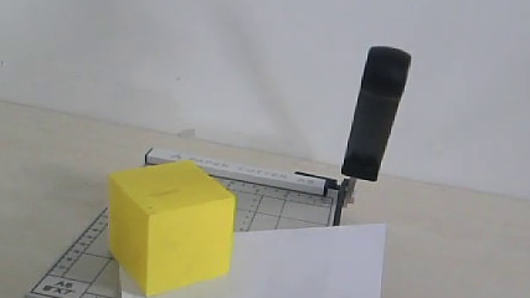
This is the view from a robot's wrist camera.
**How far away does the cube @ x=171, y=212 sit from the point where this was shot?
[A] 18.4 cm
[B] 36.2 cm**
B

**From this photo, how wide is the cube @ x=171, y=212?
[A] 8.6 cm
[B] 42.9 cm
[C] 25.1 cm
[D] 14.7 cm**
A

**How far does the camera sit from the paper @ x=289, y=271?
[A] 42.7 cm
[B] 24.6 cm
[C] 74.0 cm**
A

